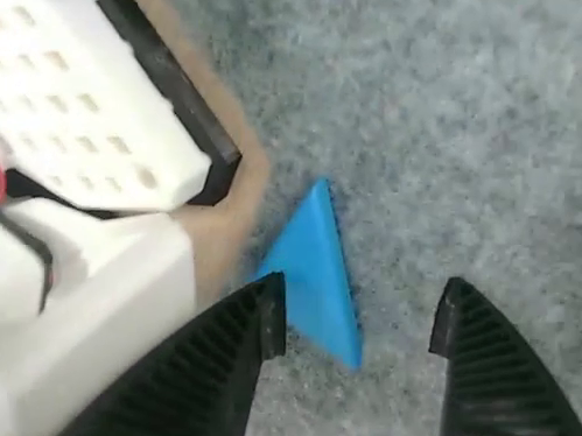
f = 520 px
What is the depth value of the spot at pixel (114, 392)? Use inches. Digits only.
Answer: 3.5
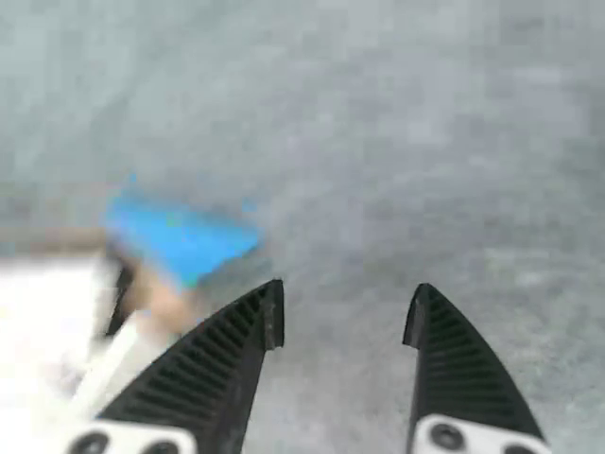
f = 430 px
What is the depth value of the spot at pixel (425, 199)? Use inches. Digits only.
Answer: 4.6
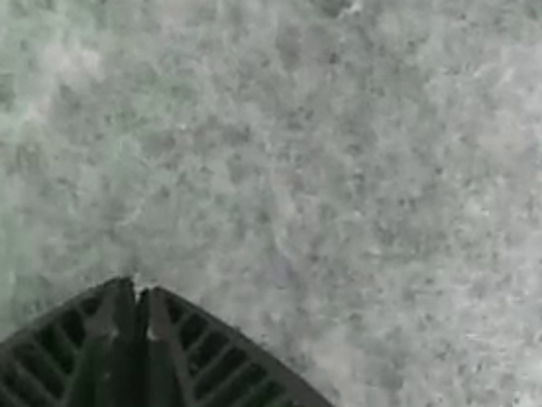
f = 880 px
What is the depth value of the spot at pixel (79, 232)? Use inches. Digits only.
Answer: 4.9
